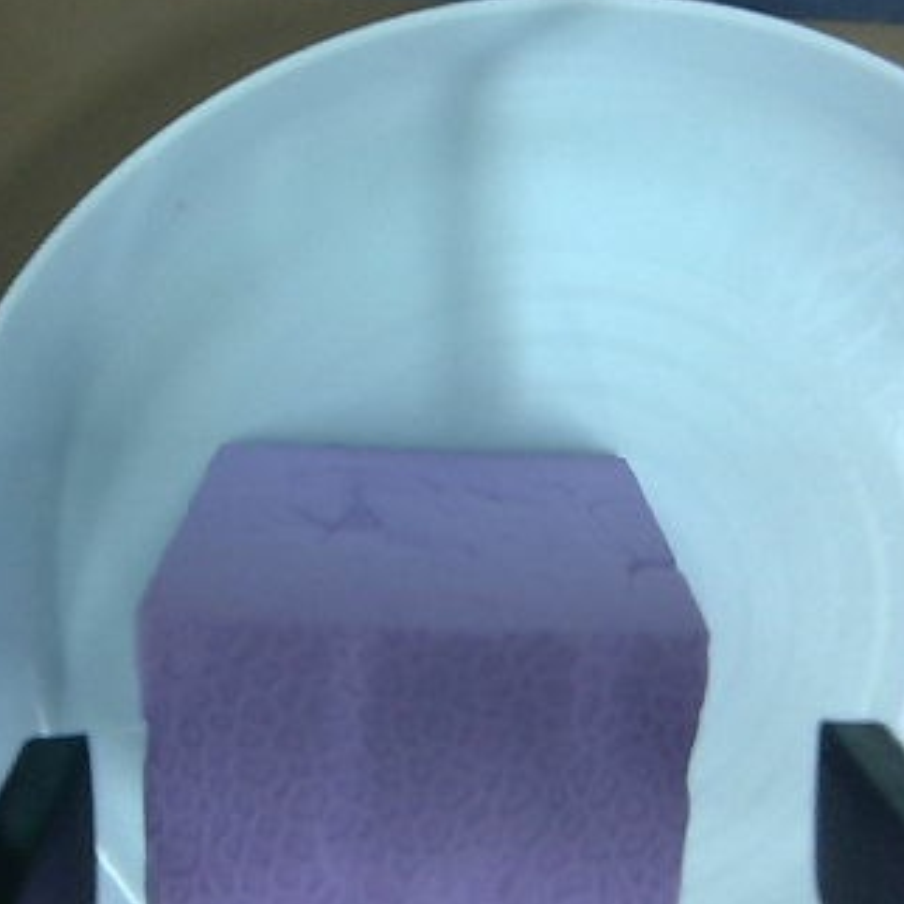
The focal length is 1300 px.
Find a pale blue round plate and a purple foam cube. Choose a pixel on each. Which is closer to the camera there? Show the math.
Pale blue round plate: pixel (852, 383), depth ≈ 19.3 cm
Purple foam cube: pixel (416, 706), depth ≈ 14.5 cm
Compare the depths: 14.5 < 19.3
Closer to the camera: purple foam cube
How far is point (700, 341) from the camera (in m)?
0.192
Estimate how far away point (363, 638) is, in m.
0.144
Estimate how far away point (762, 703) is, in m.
0.202
